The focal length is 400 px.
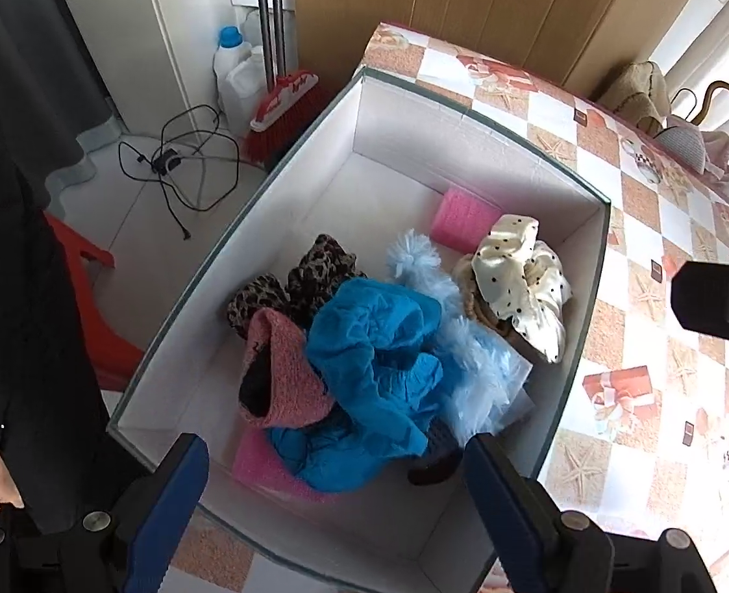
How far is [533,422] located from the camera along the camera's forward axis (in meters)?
0.208

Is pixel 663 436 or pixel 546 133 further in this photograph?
pixel 546 133

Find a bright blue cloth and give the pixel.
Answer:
[378,360]

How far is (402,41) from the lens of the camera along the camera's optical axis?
409 millimetres

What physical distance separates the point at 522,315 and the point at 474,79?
333 mm

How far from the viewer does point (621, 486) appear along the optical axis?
0.272 meters

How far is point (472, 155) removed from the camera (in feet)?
0.937

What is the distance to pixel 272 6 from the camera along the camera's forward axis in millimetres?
603

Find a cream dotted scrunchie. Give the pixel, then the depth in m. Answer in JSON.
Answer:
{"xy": [524, 282], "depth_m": 0.210}

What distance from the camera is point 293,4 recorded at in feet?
2.550

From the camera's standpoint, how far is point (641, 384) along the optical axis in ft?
1.010

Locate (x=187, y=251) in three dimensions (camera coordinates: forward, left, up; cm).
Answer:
(88.4, 41.8, 11.4)

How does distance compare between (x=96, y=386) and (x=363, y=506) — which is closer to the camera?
(x=363, y=506)

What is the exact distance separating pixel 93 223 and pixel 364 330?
3.405 ft

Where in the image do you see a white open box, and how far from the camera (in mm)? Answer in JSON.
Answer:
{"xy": [478, 123], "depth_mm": 257}

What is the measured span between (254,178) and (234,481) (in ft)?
2.884

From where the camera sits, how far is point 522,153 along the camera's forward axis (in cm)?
25.9

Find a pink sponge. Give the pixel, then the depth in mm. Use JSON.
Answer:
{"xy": [465, 217], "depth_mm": 310}

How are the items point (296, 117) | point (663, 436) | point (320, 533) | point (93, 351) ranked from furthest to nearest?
point (296, 117) > point (93, 351) > point (663, 436) > point (320, 533)

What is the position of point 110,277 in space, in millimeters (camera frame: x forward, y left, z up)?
(841, 621, 60)

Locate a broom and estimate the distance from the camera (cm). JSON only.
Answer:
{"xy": [280, 106], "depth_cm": 80.5}

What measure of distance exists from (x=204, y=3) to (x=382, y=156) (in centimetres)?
80.1
